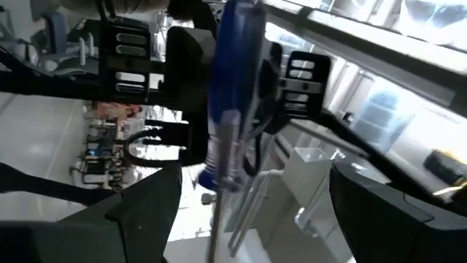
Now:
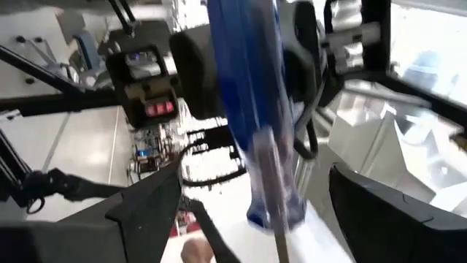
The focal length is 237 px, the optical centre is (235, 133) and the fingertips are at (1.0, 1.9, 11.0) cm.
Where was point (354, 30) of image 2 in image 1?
[304, 80]
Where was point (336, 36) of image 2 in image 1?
[291, 79]
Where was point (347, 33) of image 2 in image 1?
[299, 80]
